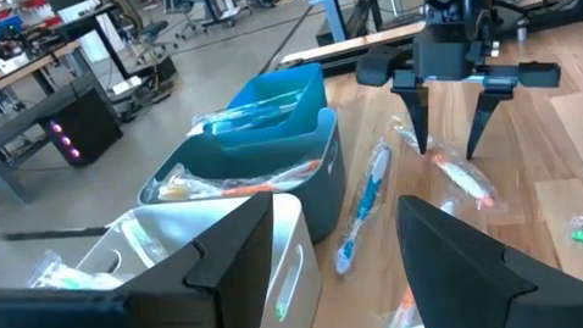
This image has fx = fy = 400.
Find the depth of the point at (53, 243). -> 233.8 cm
How far back from the lens is the point at (438, 295)? -> 8.2 cm
What is the depth separation between the point at (443, 145) and the point at (110, 156), the farther of the two? -> 275.0 cm
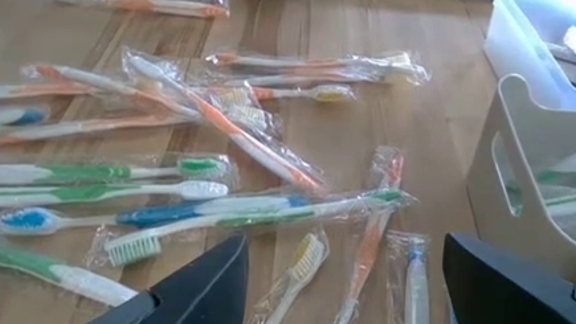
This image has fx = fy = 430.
Find the depth of the point at (134, 254). -> 25.3 cm
How far back from the lens is the point at (159, 307)? -> 6.7 cm
What is the depth separation between the point at (343, 304) and the point at (315, 199), the farther of the two? -> 4.7 cm
